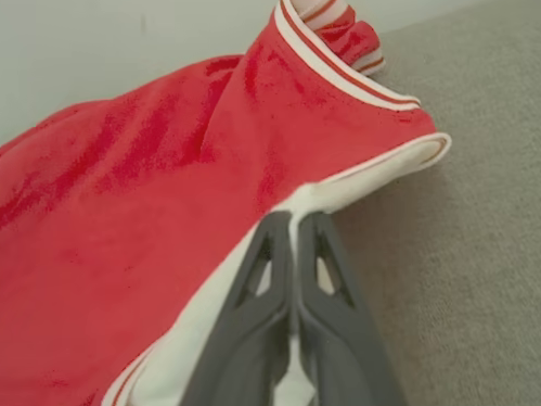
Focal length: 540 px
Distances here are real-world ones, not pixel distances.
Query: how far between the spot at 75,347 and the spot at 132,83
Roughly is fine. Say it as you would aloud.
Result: Thirty-nine centimetres
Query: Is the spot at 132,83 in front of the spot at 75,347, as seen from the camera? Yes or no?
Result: No
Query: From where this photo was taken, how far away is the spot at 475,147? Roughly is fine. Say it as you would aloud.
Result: Twenty-six centimetres
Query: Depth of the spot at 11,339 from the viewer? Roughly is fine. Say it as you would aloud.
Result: Twenty-six centimetres
